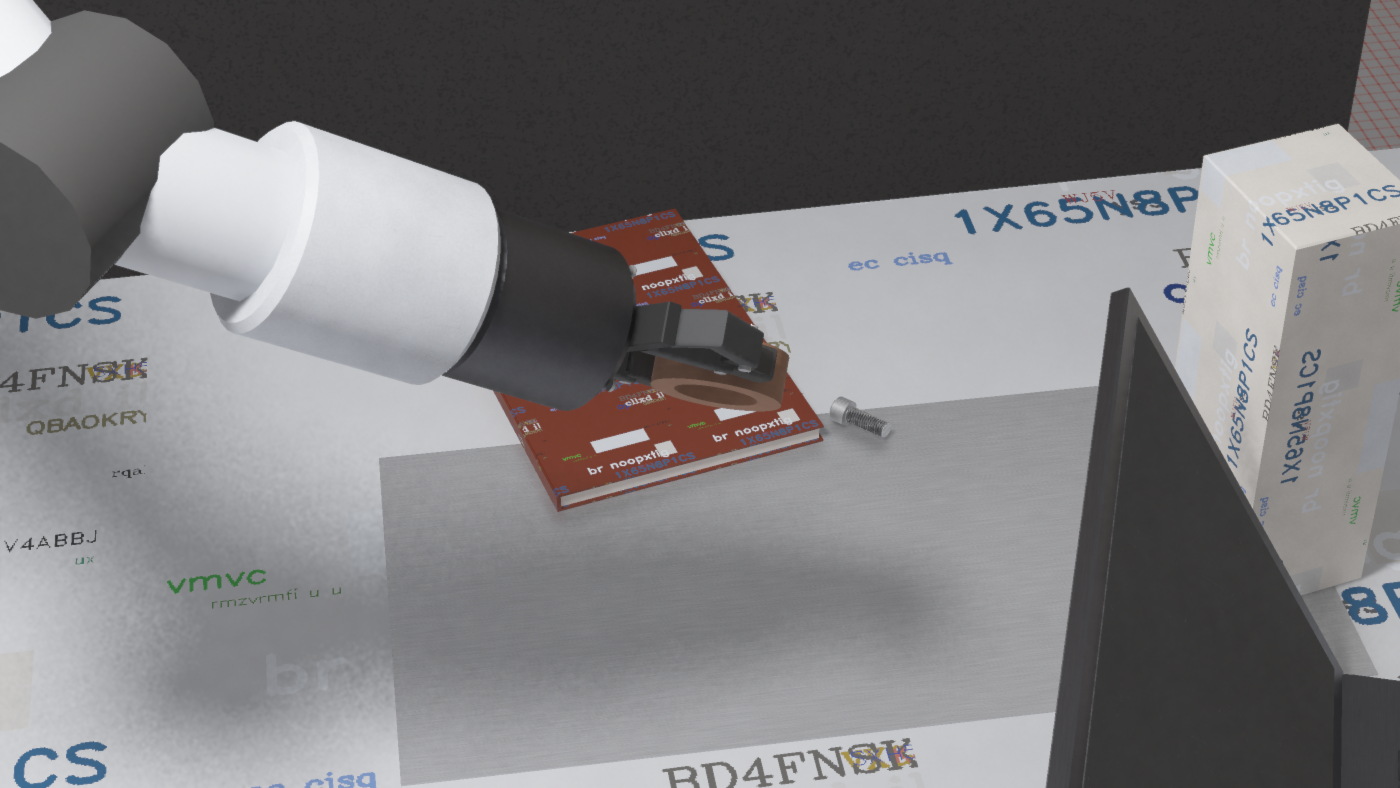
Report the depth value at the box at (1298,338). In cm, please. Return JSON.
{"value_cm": 100.8}
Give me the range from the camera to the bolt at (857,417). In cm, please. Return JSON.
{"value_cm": 119.7}
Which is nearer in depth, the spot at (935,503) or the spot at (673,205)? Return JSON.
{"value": "spot at (935,503)"}
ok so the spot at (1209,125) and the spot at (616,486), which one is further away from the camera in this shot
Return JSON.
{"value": "spot at (1209,125)"}
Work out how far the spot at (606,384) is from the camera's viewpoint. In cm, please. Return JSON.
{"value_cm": 89.9}
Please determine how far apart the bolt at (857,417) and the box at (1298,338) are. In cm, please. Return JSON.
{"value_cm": 25.3}
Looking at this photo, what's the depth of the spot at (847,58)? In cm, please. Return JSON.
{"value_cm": 157.4}
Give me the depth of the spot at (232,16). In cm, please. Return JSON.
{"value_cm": 148.8}
